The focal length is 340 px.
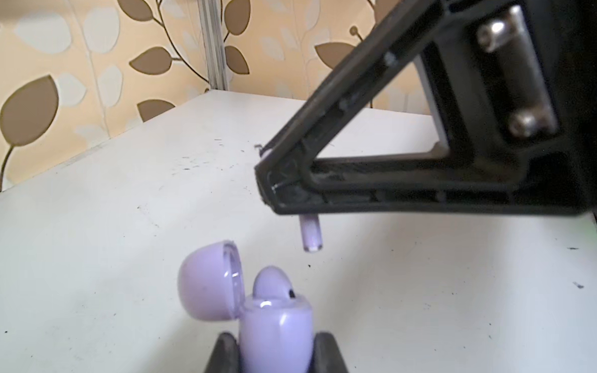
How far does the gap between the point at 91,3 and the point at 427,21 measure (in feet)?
2.184

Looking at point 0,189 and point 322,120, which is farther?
point 0,189

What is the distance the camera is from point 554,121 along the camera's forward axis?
7.9cm

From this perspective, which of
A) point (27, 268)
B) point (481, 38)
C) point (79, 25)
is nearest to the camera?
point (481, 38)

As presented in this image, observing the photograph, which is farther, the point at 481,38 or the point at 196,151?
the point at 196,151

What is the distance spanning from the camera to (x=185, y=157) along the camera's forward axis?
526 millimetres

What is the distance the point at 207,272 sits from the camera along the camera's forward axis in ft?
0.334

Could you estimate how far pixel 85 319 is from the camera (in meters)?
0.290

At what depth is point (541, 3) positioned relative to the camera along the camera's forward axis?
72mm

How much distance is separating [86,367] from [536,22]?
0.323 meters

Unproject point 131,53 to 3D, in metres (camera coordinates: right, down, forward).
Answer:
(-0.333, -0.248, 0.635)

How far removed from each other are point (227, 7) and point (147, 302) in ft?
2.259

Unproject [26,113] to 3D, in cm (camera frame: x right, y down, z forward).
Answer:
(-42.8, -10.8, 49.7)

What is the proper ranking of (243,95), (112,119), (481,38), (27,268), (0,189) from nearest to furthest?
(481,38) → (27,268) → (0,189) → (112,119) → (243,95)

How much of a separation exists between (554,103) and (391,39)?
1.49 inches

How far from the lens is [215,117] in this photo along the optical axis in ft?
2.188

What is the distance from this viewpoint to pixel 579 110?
78 millimetres

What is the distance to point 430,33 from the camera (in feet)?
0.260

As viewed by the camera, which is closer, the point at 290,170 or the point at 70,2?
the point at 290,170

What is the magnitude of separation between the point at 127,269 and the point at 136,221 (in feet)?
0.253

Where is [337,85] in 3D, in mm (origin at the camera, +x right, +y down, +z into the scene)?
(10, -25, 86)

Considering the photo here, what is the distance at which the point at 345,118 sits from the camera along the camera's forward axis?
0.090 m

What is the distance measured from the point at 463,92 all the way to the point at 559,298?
0.287m
